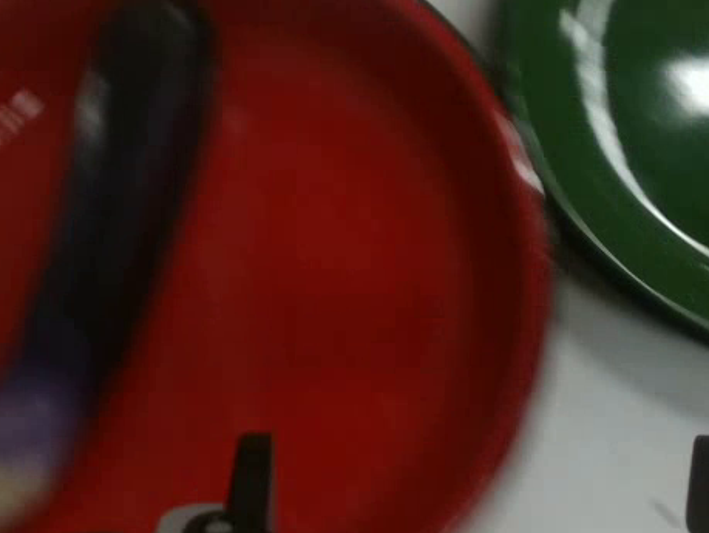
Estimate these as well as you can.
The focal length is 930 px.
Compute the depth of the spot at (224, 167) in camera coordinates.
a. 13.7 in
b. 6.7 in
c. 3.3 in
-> a.
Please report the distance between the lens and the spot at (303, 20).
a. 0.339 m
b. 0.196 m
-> a.
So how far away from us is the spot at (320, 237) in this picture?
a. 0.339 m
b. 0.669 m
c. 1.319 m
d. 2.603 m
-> a.
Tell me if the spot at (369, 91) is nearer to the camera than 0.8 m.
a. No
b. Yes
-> b.
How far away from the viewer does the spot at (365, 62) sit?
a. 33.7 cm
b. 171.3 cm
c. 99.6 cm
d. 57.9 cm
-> a.
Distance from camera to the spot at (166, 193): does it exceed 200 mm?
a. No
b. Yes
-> b.
